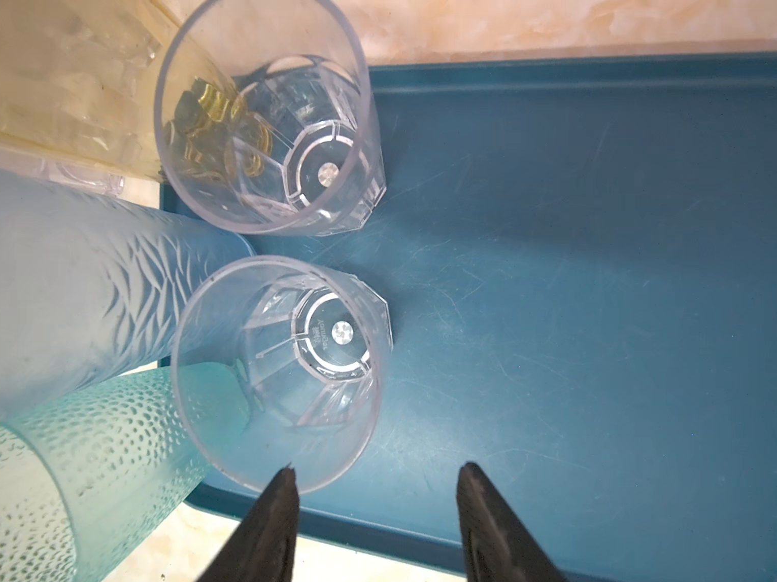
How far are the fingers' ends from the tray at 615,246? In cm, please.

16.9 cm

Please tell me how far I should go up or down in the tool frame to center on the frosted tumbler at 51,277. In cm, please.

4.4 cm up

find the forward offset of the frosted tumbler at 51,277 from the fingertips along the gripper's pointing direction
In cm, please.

3.2 cm

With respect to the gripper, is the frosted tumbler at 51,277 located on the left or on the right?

left

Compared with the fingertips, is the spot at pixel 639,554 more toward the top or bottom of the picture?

bottom

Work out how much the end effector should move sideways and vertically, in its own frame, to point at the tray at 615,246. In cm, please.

12.8 cm right, 2.5 cm up

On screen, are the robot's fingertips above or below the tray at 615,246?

below

